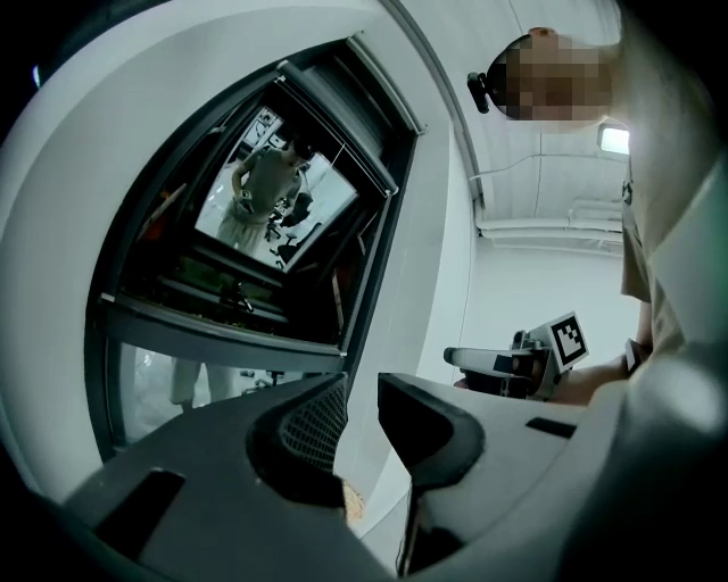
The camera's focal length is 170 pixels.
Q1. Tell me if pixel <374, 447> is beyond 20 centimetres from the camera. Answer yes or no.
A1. Yes.

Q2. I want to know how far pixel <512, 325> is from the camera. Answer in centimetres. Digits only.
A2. 143.6

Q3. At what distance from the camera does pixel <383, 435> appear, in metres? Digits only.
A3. 0.488

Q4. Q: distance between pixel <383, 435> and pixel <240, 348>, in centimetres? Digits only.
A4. 53.3

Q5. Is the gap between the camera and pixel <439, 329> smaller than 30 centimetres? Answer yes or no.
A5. No.

